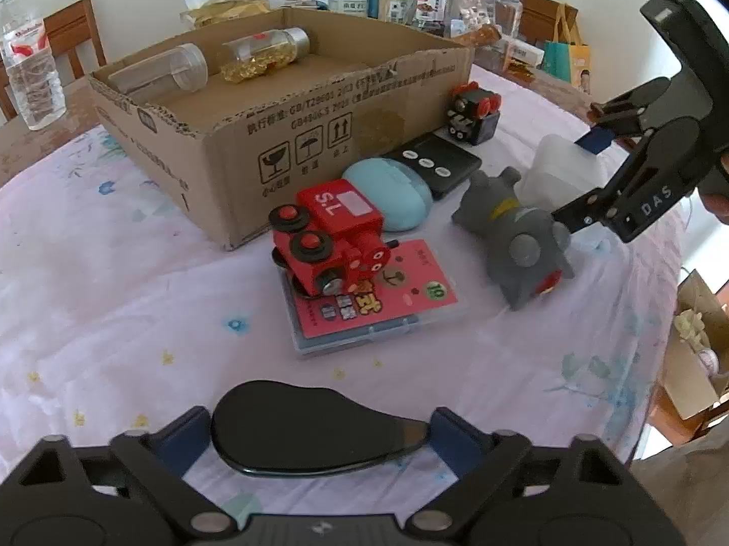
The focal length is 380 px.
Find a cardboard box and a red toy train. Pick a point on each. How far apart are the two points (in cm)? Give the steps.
Cardboard box: at (231, 153), depth ~ 15.4 cm
Red toy train: at (329, 244), depth ~ 15.4 cm
Gap in the image plane ~ 6.2 cm
Depth gap = 15.4 - 15.4 = 0.0 cm
Total distance = sqrt(gap in the image plane**2 + depth gap**2) = sqrt(6.2**2 + 0.0**2) = 6.2 cm
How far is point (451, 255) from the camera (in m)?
0.20
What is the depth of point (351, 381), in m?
0.16
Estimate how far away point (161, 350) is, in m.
0.17
